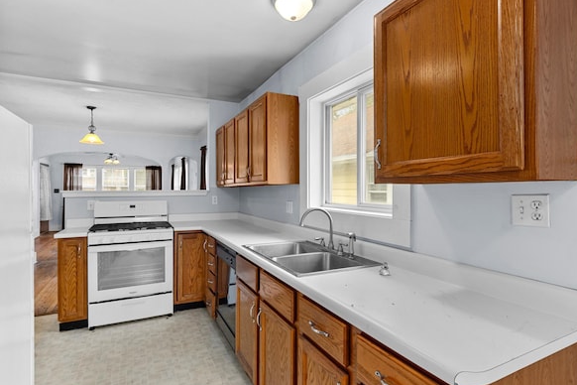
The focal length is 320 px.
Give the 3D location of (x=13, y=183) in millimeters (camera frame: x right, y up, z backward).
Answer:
(-1170, 40, -1345)

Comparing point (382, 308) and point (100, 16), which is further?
point (100, 16)

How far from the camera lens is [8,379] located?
1246mm

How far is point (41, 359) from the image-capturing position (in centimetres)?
234

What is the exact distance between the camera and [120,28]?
7.09 feet

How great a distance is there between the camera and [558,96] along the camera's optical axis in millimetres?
879

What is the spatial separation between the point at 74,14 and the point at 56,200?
881cm

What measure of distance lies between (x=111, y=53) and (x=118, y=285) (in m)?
2.01

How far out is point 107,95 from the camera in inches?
146

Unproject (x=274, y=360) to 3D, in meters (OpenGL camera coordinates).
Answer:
(-0.07, -0.85, -1.62)

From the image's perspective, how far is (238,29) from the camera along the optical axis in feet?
7.18

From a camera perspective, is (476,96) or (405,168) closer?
(476,96)

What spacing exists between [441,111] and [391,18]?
1.50 ft

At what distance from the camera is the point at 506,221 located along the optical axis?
116 centimetres

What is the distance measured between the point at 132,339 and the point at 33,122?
4.47 meters

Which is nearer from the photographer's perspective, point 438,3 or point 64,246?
point 438,3

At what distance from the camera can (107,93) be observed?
11.7ft

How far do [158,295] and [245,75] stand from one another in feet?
7.47

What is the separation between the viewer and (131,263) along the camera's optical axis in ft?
9.78

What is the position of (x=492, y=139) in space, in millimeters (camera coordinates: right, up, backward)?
(556, 145, -878)

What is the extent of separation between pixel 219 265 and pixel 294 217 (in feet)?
2.49

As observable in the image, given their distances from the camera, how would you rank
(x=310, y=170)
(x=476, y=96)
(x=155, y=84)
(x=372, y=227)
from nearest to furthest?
1. (x=476, y=96)
2. (x=372, y=227)
3. (x=310, y=170)
4. (x=155, y=84)

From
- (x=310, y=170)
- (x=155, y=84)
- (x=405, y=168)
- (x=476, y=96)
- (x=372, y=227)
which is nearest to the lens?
(x=476, y=96)
